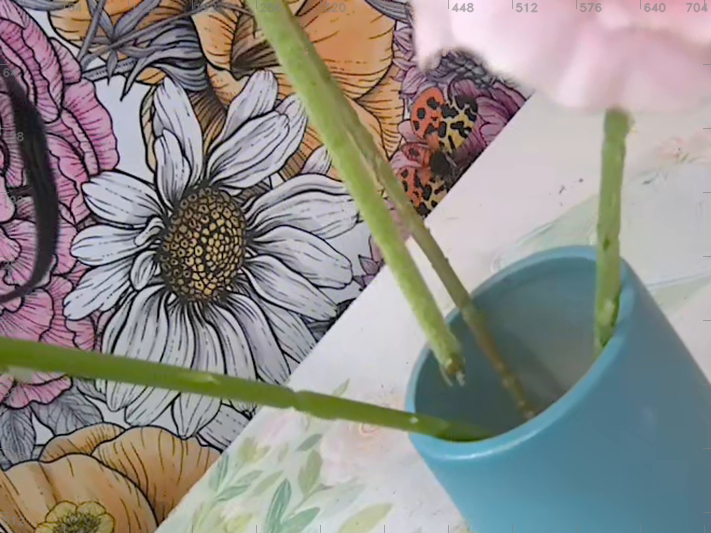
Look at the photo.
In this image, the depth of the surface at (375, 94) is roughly 856 mm.
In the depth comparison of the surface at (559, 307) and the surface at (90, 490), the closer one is the surface at (559, 307).
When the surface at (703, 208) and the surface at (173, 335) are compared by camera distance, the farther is the surface at (173, 335).
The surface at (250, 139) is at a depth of 805 mm.
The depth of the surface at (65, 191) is 742 mm.
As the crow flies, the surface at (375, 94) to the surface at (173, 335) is 319 mm.
